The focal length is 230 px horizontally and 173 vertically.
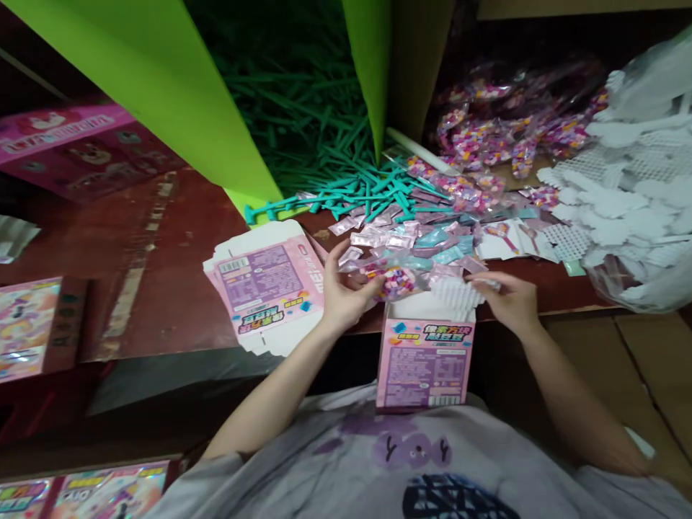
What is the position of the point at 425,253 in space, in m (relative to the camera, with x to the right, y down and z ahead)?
(0.142, -0.013, 0.386)

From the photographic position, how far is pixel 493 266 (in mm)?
381

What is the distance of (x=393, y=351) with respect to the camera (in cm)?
32.3

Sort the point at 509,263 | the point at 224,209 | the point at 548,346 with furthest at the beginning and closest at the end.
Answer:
the point at 224,209, the point at 509,263, the point at 548,346

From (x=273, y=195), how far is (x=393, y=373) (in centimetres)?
44.9

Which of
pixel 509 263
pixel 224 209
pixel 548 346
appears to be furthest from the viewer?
pixel 224 209

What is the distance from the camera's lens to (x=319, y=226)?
46.5 cm

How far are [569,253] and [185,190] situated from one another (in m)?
0.785

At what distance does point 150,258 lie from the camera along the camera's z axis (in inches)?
19.26

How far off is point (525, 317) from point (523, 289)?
0.152 feet

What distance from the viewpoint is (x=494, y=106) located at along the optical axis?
415 mm

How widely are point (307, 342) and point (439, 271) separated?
24.8cm

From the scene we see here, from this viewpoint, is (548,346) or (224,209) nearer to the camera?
(548,346)

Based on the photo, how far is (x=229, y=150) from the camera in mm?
371

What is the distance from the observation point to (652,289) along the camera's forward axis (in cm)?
29.4

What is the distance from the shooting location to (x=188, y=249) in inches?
19.17

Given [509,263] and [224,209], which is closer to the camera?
[509,263]

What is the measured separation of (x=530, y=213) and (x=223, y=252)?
0.596 meters

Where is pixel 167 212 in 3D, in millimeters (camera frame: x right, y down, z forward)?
(-344, -123, 527)

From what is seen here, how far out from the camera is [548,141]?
16.12 inches

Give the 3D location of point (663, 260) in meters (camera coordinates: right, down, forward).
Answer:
(0.532, 0.002, 0.296)

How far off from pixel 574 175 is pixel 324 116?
509mm

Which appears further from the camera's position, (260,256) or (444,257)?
(260,256)
